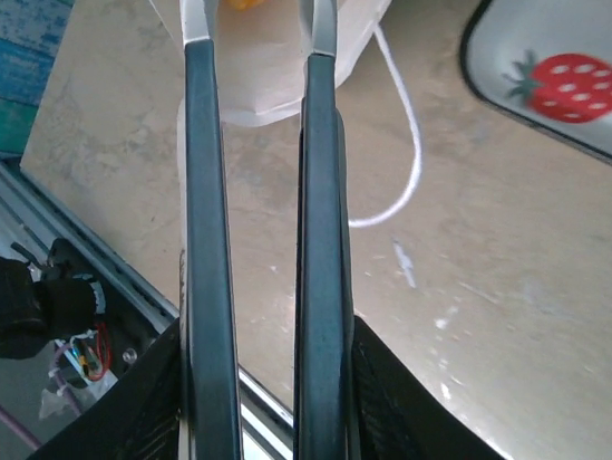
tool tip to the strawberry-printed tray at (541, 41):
0.28 m
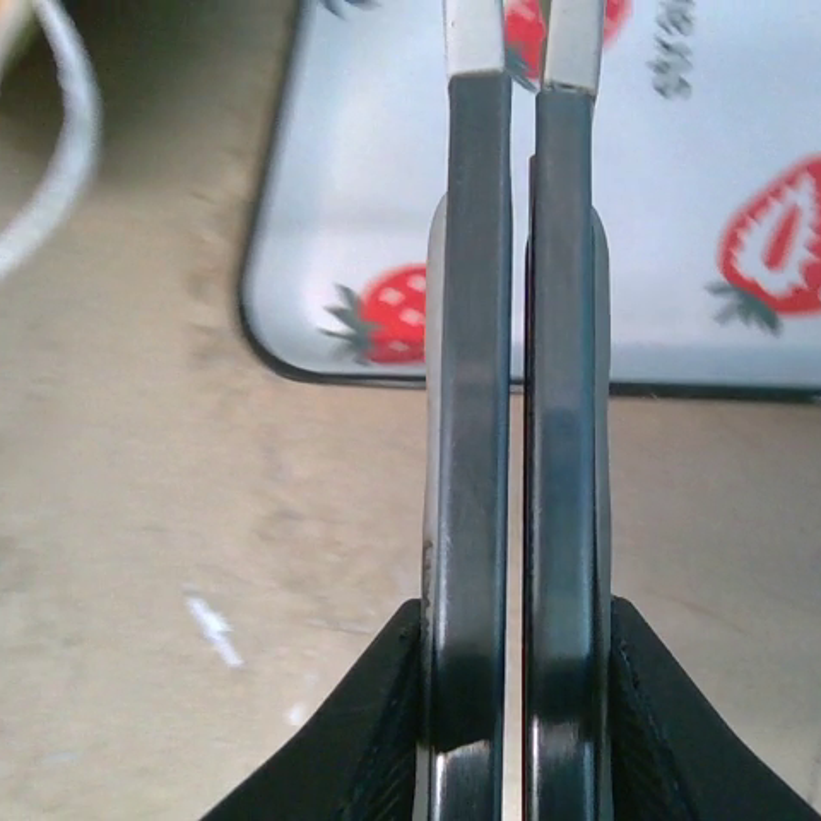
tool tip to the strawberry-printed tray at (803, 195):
0.20 m
